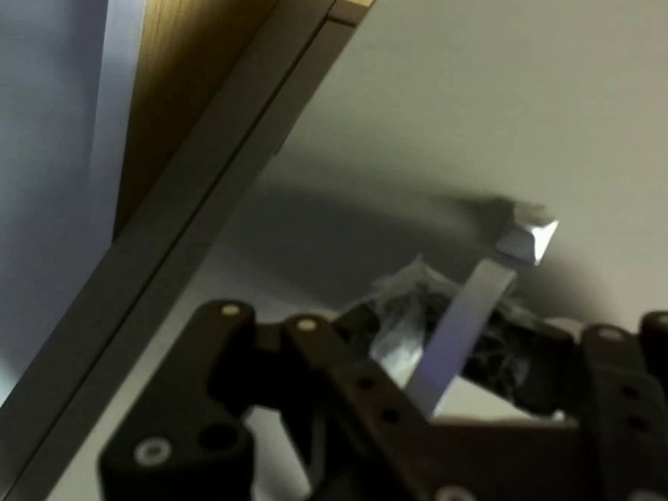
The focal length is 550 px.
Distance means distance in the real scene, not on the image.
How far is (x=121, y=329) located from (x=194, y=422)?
0.799 feet

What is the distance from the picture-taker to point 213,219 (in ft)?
1.044

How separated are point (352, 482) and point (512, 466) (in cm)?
2.5

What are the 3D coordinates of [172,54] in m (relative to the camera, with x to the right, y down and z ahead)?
(-0.089, -0.107, 0.296)

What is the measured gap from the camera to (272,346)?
0.123 metres

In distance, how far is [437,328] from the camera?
129 millimetres

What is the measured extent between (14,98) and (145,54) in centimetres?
9.5

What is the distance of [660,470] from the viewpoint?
3.00 inches

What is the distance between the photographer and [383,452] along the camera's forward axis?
7.9cm

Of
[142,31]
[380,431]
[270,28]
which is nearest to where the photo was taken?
[380,431]

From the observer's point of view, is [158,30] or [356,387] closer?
[356,387]

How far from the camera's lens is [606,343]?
0.121 m

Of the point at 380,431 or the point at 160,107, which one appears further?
the point at 160,107

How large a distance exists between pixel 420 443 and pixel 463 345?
46mm

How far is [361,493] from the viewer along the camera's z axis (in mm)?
80

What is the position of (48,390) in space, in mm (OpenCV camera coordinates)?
(-164, 81, 308)

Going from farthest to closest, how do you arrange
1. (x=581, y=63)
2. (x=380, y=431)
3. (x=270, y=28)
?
(x=270, y=28)
(x=581, y=63)
(x=380, y=431)

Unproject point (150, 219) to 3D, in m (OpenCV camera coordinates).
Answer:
(-0.112, -0.019, 0.329)

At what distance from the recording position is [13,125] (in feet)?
1.054

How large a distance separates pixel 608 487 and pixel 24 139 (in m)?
0.349

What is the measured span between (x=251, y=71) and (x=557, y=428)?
303 mm

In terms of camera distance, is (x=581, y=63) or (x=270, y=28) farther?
(x=270, y=28)

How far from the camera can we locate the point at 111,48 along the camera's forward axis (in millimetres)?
275
